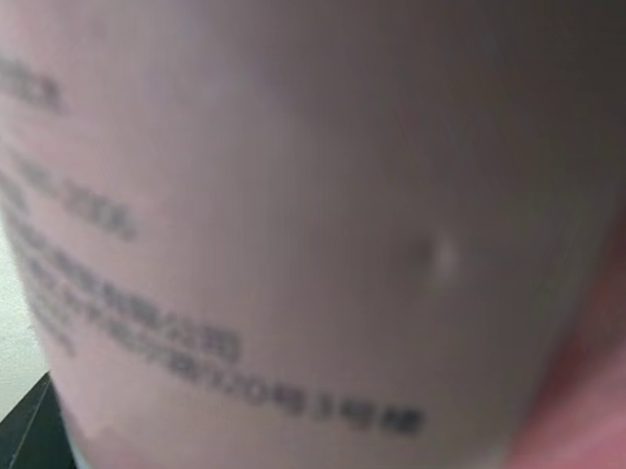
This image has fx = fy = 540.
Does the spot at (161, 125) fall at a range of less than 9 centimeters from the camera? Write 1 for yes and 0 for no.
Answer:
1
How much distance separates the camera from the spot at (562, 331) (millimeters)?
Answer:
61 millimeters
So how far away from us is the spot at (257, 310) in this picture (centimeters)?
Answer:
5.7 centimeters
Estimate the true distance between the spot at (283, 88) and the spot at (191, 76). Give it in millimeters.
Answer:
10 millimeters
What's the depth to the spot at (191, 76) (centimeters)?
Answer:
5.5 centimeters
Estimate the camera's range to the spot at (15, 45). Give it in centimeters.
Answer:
6.3 centimeters
